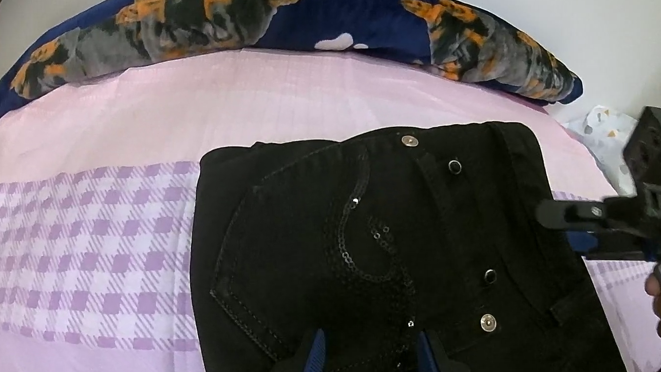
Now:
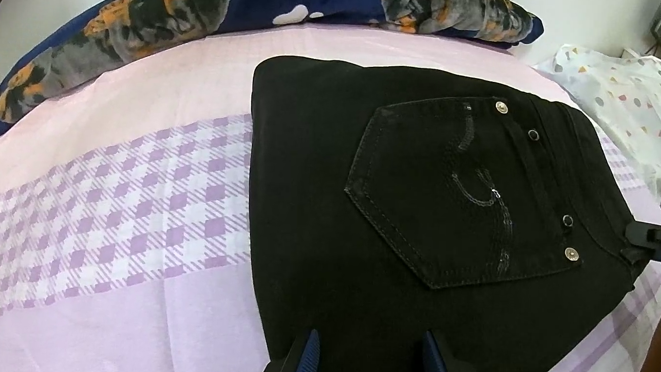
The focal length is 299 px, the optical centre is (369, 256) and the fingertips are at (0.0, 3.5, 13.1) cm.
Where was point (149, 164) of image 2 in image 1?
[164, 203]
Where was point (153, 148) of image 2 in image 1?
[169, 183]
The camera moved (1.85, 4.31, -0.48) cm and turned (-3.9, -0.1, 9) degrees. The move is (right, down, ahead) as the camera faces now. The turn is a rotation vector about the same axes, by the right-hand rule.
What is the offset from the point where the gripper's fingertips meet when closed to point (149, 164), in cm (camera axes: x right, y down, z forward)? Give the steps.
In image 1: (164, 203)
Lens distortion: too large to triangulate
Estimated depth ~ 16.8 cm
Right of the camera ~ -16.1 cm
Down from the camera ~ -6.8 cm
Offset = (right, down, depth) - fingertips = (-16.1, -6.8, 16.8) - (0.0, 3.5, 13.1) = (-16.1, -10.3, 3.7) cm
Is that point where the fingertips would close? no
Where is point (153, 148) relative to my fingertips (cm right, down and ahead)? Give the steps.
In image 1: (169, 183)
Lens distortion: too large to triangulate
Estimated depth ~ 17.6 cm
Right of the camera ~ -16.7 cm
Down from the camera ~ -8.4 cm
Offset = (right, down, depth) - fingertips = (-16.7, -8.4, 17.6) - (0.0, 3.5, 13.1) = (-16.7, -11.9, 4.5) cm
Is that point where the fingertips would close? no
